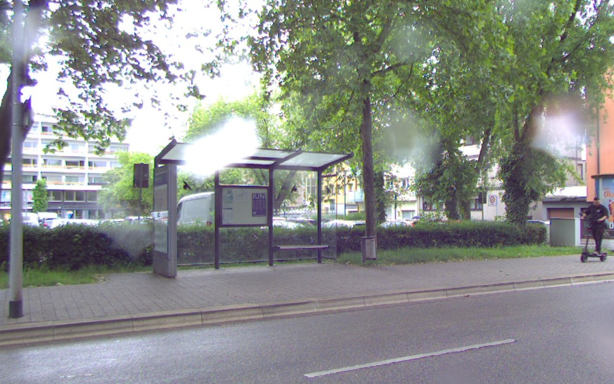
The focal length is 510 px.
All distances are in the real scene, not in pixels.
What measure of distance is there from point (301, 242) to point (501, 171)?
37.5ft

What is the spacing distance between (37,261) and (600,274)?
45.9 feet

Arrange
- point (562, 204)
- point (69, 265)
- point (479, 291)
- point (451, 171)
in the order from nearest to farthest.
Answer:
point (479, 291), point (69, 265), point (451, 171), point (562, 204)

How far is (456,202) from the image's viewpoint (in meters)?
27.5

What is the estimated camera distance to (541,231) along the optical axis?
882 inches

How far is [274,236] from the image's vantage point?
15.9 metres

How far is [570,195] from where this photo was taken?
36.7 meters

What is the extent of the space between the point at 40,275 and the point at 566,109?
54.9 feet

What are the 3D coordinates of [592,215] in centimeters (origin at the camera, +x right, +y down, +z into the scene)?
(873, 69, 1552)

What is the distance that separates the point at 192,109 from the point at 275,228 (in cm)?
3222

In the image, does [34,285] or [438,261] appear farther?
[438,261]

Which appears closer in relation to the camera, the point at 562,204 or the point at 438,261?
the point at 438,261

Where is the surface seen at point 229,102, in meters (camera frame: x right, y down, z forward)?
(-6.14, -6.86, 41.02)

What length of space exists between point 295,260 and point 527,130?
12484 millimetres

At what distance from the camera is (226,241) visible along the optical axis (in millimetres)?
15357

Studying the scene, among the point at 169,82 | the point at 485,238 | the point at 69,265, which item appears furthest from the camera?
the point at 485,238

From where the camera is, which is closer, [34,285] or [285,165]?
[34,285]

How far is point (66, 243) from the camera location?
12719mm

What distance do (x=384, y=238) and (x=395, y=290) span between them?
28.3 feet

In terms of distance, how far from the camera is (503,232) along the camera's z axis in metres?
20.8

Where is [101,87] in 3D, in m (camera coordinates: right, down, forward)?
(-6.78, -3.31, 17.13)

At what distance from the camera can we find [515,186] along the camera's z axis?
21412mm

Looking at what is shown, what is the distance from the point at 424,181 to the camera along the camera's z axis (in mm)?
26380
